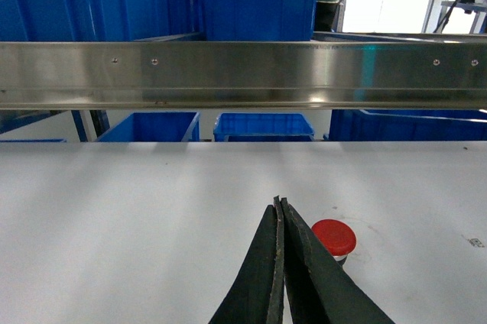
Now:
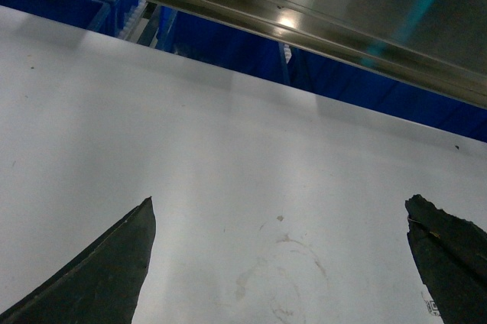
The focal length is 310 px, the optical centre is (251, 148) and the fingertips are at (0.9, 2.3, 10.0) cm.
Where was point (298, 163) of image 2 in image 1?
[338, 178]
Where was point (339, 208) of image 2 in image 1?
[375, 197]
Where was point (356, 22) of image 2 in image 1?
[341, 84]
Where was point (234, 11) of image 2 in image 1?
[268, 103]
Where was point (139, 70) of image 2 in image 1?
[222, 153]
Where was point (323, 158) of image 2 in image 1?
[355, 173]
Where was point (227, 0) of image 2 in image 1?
[262, 98]
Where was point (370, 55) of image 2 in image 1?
[357, 100]
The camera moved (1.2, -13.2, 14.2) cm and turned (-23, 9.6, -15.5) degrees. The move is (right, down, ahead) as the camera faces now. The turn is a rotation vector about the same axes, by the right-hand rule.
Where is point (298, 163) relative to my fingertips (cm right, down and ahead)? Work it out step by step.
Match in image 1: (338, 178)
Lens distortion: small
Without the rotation = (338, 178) rotated by (23, -9.6, 15.5) degrees = (292, 68)
Parallax in y = 68 - 163 = -95 px
Pixels from centre = 68 - 148 = -80 px
Depth = (focal length * move down - pixels from centre * move ahead) / parallax = (310 * (-13.2) - (-80) * 14.2) / (-95) = (-4092 - (-1136)) / (-95) = -2956 / (-95) = 31.1 cm
Right of the camera = (x - centre x) * depth / focal length = (298 - 251) * 31.1 / 310 = 4.7 cm
Down from the camera = (y - centre y) * depth / focal length = (163 - 148) * 31.1 / 310 = 1.5 cm
From the fingertips = (right, down, depth) - fingertips = (4.7, 1.5, 31.1) - (0.9, 2.3, 10.0) = (3.8, -0.8, 21.1) cm
Between the fingers? no
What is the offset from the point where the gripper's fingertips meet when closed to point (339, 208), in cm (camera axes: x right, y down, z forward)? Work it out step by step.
Match in image 1: (375, 197)
Lens distortion: small
Without the rotation = (375, 197) rotated by (23, -9.6, 15.5) degrees = (318, 96)
Parallax in y = 96 - 208 = -112 px
Pixels from centre = 96 - 148 = -52 px
Depth = (focal length * move down - pixels from centre * move ahead) / parallax = (310 * (-13.2) - (-52) * 14.2) / (-112) = (-4092 - (-738.4)) / (-112) = -3353.6 / (-112) = 29.9 cm
Right of the camera = (x - centre x) * depth / focal length = (339 - 251) * 29.9 / 310 = 8.5 cm
Down from the camera = (y - centre y) * depth / focal length = (208 - 148) * 29.9 / 310 = 5.8 cm
From the fingertips = (right, down, depth) - fingertips = (8.5, 5.8, 29.9) - (0.9, 2.3, 10.0) = (7.6, 3.5, 19.9) cm
Between the fingers? no
